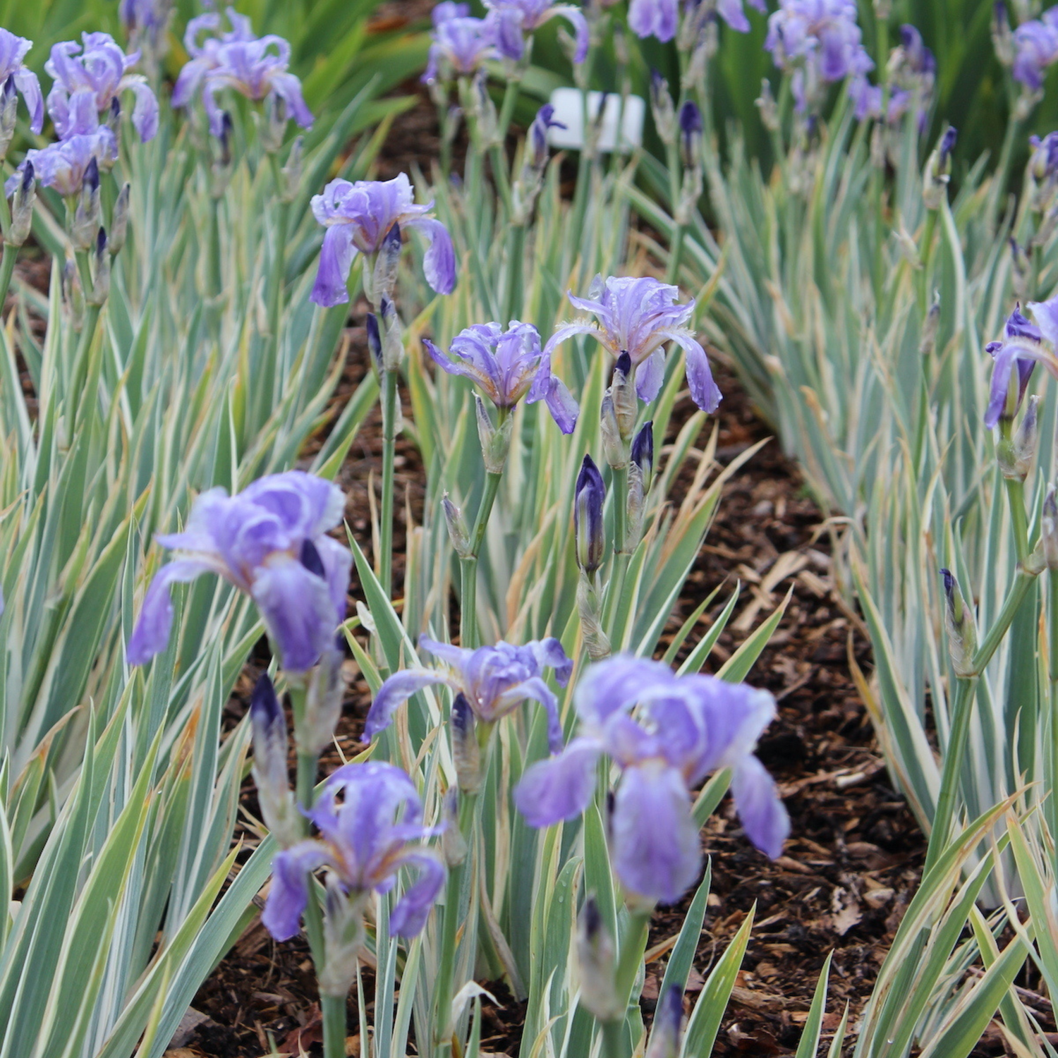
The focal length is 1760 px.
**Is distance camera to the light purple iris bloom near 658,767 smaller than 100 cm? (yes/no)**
Yes

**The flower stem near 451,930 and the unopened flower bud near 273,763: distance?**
13.6 cm

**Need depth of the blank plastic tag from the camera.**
184.0 cm

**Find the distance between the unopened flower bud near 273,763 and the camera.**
66.2 cm

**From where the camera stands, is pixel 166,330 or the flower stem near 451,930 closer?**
The flower stem near 451,930

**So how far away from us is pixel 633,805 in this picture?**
59.8 cm

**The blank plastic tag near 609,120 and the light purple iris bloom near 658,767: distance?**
133.6 cm

